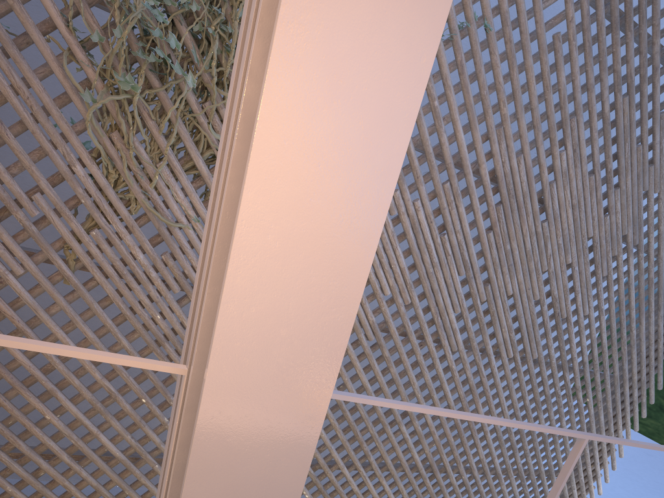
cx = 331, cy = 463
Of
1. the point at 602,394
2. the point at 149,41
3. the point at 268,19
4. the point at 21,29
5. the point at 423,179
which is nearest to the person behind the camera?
the point at 268,19

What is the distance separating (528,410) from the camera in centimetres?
330

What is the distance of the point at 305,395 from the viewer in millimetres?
616

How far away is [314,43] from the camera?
1.50ft

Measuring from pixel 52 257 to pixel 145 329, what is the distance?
383 mm

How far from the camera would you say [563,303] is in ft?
9.76

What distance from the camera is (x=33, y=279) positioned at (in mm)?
3035

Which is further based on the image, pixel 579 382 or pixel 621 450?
pixel 621 450

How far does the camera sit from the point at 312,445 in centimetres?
65

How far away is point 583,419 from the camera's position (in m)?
3.61

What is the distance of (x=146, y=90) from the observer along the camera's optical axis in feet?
5.48

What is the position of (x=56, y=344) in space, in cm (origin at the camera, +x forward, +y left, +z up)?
(60, 31, 13)

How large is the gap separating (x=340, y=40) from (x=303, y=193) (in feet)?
0.40

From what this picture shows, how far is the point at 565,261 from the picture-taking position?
285cm

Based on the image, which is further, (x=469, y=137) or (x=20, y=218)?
(x=469, y=137)

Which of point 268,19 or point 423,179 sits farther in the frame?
point 423,179

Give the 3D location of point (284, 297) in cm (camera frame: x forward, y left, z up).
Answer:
(55, 5, 17)

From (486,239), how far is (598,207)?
2.39 ft

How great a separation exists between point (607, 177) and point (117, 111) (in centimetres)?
233

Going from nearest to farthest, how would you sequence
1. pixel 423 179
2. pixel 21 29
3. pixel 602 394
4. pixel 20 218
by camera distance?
pixel 20 218 → pixel 423 179 → pixel 21 29 → pixel 602 394

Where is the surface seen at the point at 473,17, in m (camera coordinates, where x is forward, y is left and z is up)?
(2.01, -0.53, 1.68)

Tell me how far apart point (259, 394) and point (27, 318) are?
314 centimetres

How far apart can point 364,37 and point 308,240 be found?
0.17 m
